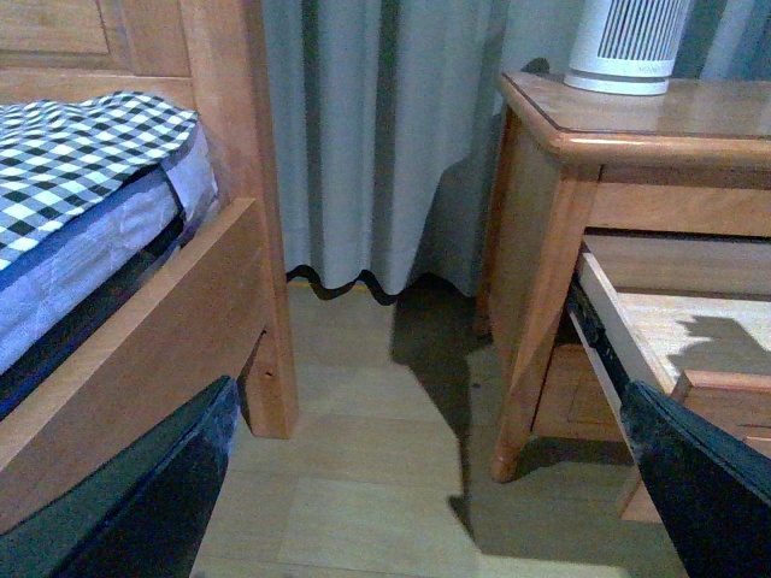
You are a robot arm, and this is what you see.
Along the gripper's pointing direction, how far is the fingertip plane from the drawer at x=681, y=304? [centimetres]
30.6 centimetres.
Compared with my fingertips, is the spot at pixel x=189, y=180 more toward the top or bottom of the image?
Top.
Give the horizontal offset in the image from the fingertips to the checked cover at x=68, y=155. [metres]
0.220 metres left.
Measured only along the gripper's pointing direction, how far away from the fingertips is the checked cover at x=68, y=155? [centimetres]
24.5 centimetres.
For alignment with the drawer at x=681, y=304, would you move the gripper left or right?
Right.
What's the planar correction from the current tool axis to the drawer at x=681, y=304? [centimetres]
26.9 centimetres right and 16.1 centimetres down.
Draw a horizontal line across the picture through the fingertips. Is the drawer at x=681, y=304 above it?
Yes.
